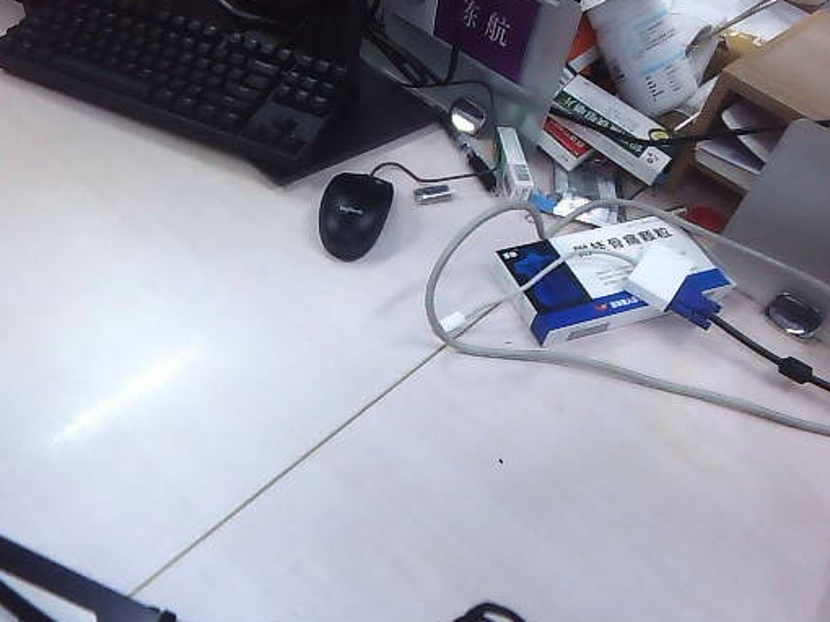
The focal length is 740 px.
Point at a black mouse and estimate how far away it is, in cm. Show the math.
Position in the image: (355, 201)
Opposite edges: (321, 206), (381, 226)
Apparent size = √((381 − 321)² + (226 − 206)²) = 63 px
Physical size ≈ 5.6 cm
Distance = focal length × physical size / apparent size = 740 × 5.6 / 63 = 65.8 cm
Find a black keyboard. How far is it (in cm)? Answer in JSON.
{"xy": [240, 93], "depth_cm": 71.8}
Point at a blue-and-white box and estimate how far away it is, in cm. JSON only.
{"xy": [580, 298], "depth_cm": 62.1}
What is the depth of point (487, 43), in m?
0.720
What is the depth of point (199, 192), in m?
0.694
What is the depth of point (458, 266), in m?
0.665
